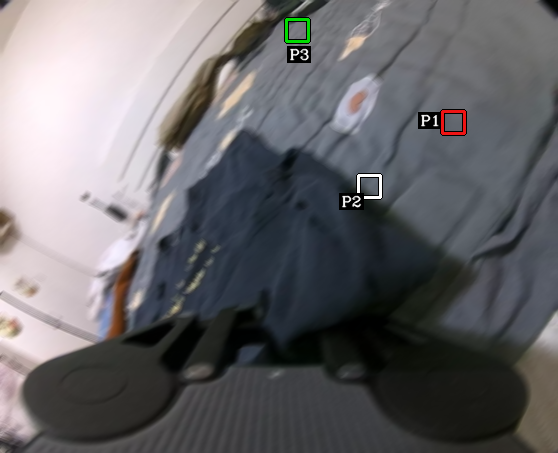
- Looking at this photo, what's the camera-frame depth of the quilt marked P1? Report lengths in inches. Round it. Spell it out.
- five inches
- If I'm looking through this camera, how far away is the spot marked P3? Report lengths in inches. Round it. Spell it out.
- twenty-two inches
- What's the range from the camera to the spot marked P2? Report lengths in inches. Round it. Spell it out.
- seven inches
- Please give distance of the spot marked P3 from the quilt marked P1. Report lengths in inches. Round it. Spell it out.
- twenty-six inches
